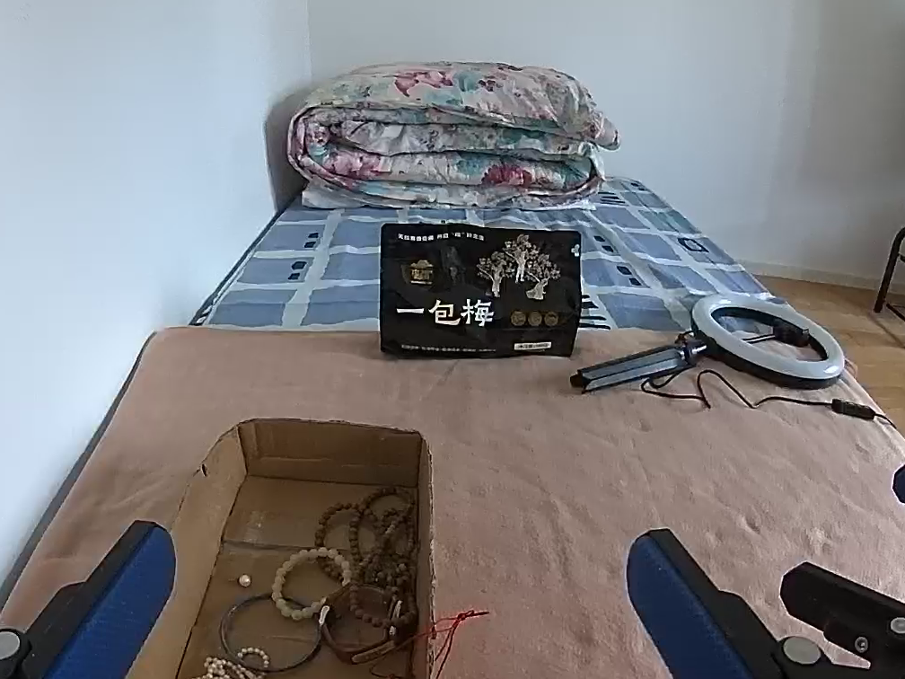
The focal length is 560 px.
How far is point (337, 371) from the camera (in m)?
0.63
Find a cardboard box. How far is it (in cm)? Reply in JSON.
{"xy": [425, 515], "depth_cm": 38.5}
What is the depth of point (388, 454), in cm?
45.5
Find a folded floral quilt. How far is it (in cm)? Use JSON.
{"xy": [447, 134], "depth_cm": 114.1}
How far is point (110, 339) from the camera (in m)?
0.58
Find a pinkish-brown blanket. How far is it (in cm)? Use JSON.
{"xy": [573, 524], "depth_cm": 43.4}
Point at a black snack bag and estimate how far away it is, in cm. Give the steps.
Pixel: (478, 300)
Edge pixels: (379, 290), (582, 290)
Size in the image = 582 - 379 = 203 px
Real size: about 23.8 cm
Distance from the camera = focal length * real size / size in the image = 560 * 23.8 / 203 = 65.7 cm
